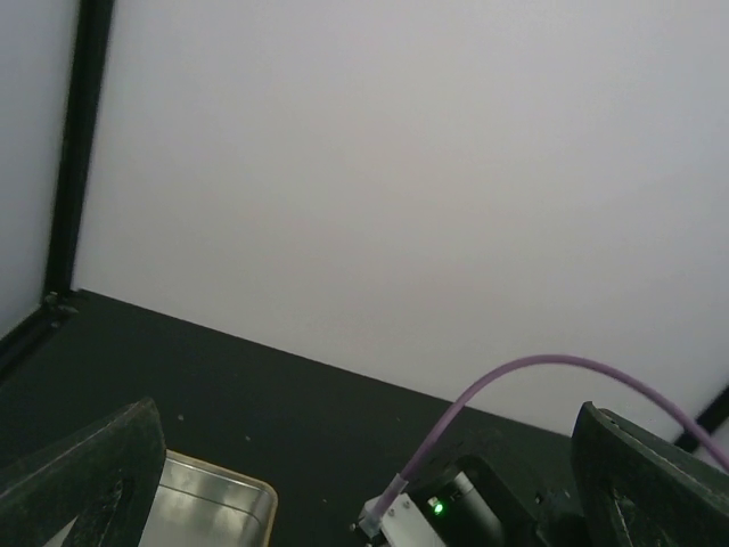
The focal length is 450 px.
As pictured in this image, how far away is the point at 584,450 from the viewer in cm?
8.9

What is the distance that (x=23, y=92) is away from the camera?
474mm

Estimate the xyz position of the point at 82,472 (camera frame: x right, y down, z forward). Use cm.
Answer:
(-4.5, 3.1, 7.0)

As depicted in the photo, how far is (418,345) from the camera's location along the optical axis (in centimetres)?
77.5

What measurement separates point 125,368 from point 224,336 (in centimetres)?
16.5

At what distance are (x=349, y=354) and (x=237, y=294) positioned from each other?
21.5cm

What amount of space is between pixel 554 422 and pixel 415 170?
0.58m

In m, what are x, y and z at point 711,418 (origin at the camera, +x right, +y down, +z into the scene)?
(0.683, 0.281, 0.875)

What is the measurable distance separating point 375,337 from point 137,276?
392mm

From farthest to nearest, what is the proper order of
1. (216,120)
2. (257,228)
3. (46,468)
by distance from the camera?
(257,228) > (216,120) > (46,468)

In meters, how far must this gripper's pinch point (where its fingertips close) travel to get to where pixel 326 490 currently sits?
0.50

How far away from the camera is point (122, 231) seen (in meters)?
0.66

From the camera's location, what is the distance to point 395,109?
605 millimetres

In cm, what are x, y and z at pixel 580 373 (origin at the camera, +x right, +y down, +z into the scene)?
(39.6, 17.9, 82.3)

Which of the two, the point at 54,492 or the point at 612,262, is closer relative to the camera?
the point at 54,492

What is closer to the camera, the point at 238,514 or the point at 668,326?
the point at 238,514

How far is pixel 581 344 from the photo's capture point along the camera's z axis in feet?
2.61

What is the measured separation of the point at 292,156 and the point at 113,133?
0.791ft

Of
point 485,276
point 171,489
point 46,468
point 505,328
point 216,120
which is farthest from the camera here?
point 505,328

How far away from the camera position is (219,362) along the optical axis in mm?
658

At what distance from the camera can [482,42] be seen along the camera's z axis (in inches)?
22.65

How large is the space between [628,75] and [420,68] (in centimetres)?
28.6

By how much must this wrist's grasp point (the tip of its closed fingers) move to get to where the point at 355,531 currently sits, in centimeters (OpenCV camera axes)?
(-0.9, 16.5, 24.9)

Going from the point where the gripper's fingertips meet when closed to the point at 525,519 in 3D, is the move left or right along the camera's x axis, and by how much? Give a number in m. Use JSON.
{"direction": "right", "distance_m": 0.087}

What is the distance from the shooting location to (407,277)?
2.350 feet

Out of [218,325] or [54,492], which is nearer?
[54,492]

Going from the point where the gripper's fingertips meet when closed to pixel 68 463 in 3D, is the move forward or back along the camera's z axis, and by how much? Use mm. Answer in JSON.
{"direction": "back", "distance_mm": 29}
